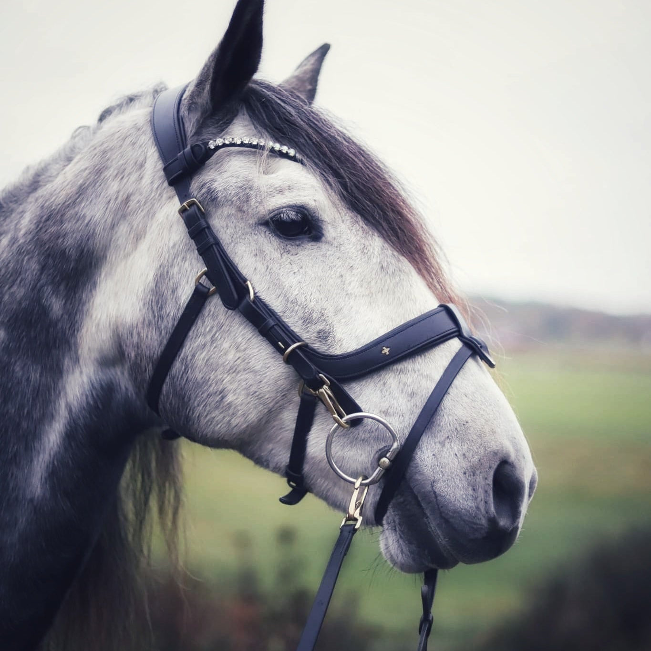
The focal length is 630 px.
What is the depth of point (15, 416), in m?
0.72
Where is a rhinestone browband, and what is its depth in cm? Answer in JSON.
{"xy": [254, 146], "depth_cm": 67.8}
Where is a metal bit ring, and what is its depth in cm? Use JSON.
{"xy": [381, 463], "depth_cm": 60.0}
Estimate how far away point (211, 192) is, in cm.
66.5
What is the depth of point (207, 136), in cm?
69.0
